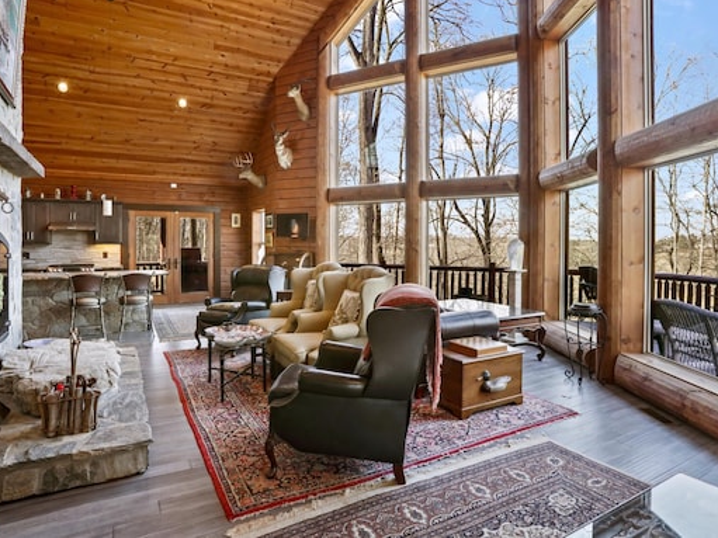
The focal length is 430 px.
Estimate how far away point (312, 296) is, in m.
4.72
